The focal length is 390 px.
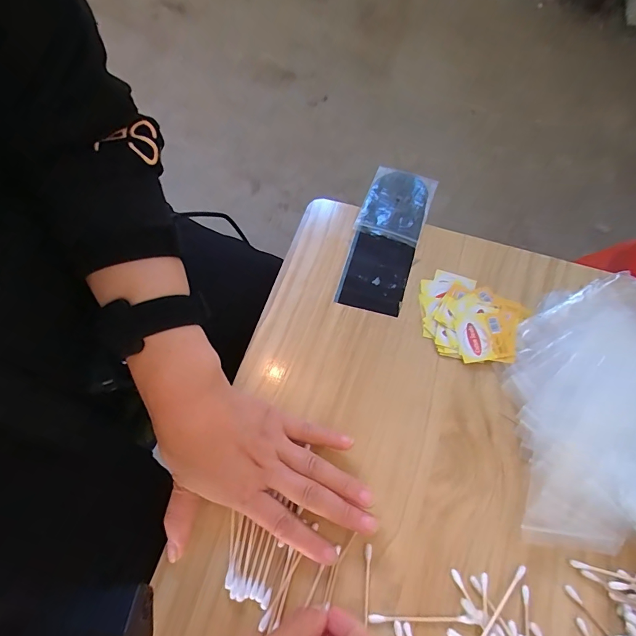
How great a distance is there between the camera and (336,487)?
273 mm

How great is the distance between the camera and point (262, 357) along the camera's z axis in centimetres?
33.2

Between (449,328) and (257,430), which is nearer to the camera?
(257,430)

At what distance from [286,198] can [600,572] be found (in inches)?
39.39

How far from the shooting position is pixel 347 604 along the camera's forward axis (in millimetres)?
260

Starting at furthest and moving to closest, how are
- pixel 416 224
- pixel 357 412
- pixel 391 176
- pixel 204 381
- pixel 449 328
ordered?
pixel 391 176, pixel 416 224, pixel 449 328, pixel 357 412, pixel 204 381

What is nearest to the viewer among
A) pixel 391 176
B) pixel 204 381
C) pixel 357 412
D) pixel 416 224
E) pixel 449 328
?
pixel 204 381

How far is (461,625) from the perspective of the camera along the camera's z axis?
256 mm

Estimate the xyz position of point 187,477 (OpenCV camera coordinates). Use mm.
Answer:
(-88, 108, 261)

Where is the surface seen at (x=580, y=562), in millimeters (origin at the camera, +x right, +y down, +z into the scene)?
(184, 172, 272)

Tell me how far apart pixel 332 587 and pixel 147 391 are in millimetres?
182

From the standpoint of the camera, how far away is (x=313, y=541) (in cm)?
26.6

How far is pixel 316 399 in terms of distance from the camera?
1.036ft

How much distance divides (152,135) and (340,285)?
0.20m

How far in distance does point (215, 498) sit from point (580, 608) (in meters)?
0.26

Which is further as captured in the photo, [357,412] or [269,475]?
[357,412]

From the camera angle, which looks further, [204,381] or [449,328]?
[449,328]

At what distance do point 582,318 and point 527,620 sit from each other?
22.5 centimetres

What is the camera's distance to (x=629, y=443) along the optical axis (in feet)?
0.89

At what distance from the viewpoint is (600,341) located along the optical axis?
1.004 ft

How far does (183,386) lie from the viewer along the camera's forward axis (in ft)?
0.81

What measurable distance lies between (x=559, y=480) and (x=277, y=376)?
22.2 cm

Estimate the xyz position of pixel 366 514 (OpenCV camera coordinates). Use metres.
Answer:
(0.034, 0.136, 0.269)
